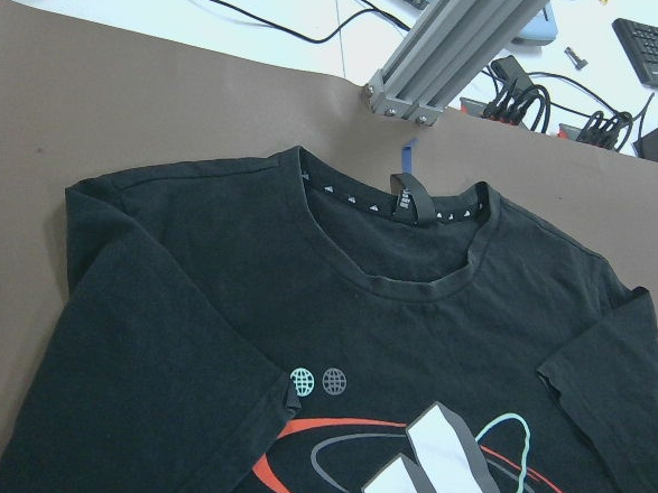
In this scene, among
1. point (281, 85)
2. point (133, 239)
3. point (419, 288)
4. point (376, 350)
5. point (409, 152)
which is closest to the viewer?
point (133, 239)

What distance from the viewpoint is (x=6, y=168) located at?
0.319m

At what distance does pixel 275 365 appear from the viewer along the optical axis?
33.5 cm

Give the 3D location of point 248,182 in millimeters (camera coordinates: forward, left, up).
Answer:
(379, 59, 47)

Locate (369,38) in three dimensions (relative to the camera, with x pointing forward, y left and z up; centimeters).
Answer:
(66.9, -5.2, 26.6)

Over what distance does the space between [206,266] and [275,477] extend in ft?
0.454

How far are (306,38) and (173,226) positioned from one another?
14.69 inches

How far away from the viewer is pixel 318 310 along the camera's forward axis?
0.363 meters

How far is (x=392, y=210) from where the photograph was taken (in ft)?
1.396

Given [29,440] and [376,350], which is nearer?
[29,440]

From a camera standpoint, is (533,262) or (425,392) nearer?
(425,392)

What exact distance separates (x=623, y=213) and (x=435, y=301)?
0.293 metres

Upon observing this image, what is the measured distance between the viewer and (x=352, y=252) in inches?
15.55

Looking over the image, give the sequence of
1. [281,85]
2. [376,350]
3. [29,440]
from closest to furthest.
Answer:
[29,440]
[376,350]
[281,85]

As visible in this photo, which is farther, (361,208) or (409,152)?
(409,152)

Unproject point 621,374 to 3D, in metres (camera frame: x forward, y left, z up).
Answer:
(0.452, -0.255, -0.112)

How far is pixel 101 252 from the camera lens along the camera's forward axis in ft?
1.005

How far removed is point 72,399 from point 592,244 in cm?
47.6

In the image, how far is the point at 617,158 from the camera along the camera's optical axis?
1.963 feet

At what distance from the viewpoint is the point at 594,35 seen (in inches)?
35.95

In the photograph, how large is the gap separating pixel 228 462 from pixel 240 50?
0.438 metres

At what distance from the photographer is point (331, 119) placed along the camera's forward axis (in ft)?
1.446

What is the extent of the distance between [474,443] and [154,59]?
36.9cm
